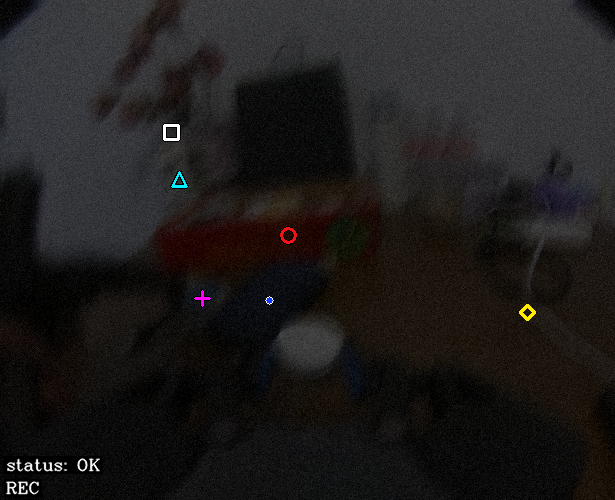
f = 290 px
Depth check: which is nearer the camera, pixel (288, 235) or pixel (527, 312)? Pixel (527, 312).
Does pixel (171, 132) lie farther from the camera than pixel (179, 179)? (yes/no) Yes.
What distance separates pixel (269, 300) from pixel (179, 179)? 43.1 centimeters.
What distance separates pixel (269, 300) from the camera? 24.9 centimeters.
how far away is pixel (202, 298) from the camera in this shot 26.4 centimeters.
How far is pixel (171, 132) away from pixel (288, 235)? 64.4 centimeters.
